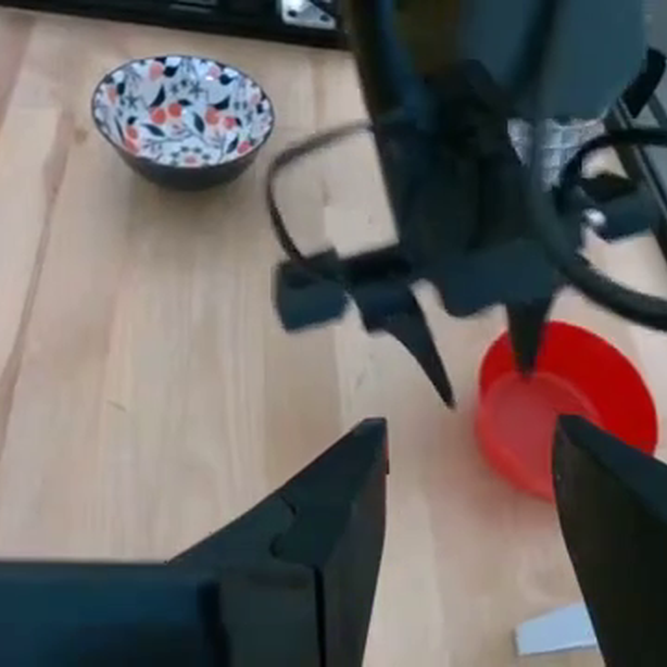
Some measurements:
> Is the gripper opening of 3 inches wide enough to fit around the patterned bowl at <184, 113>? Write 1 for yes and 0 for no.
0
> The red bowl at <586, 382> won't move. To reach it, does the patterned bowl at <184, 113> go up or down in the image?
down
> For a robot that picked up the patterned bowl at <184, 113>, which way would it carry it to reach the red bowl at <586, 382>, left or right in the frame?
right
